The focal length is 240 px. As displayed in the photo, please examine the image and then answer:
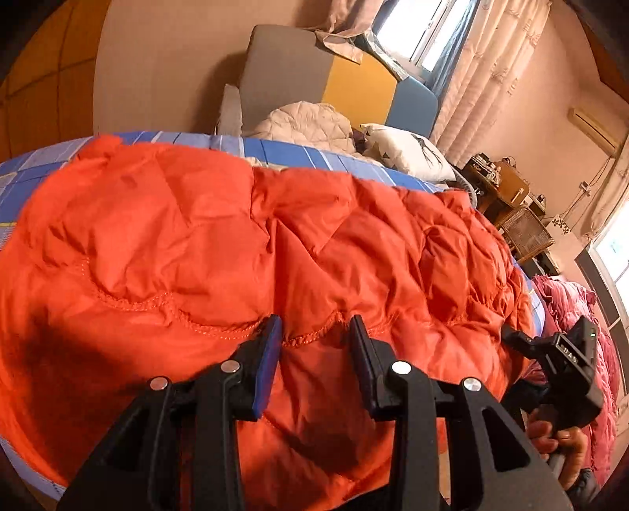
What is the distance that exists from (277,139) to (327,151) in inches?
10.16

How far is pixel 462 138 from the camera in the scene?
4.532 ft

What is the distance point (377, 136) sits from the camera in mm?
882

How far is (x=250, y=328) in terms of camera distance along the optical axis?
11.2cm

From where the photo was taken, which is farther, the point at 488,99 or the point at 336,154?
the point at 488,99

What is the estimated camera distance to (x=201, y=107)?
103.8 cm

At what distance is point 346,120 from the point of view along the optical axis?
92.7 centimetres

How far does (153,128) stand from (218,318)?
4.944 feet

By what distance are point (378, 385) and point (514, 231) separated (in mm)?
1989

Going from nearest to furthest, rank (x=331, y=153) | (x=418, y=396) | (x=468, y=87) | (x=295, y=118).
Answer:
(x=418, y=396)
(x=331, y=153)
(x=295, y=118)
(x=468, y=87)

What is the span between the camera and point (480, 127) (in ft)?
4.269

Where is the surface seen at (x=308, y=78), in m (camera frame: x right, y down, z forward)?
(-0.022, -0.827, 0.848)

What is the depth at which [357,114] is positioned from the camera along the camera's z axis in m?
1.030

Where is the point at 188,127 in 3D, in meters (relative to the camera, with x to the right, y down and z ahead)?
(-0.716, -0.786, 1.107)

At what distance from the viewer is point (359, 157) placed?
2.981 feet

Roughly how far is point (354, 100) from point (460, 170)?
1.263m

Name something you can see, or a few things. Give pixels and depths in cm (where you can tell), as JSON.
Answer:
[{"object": "orange puffer jacket", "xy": [275, 244]}, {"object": "beige quilt", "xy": [307, 122], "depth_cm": 81.5}, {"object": "pink cloth", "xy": [570, 307]}]

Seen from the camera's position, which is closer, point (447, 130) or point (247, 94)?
point (247, 94)
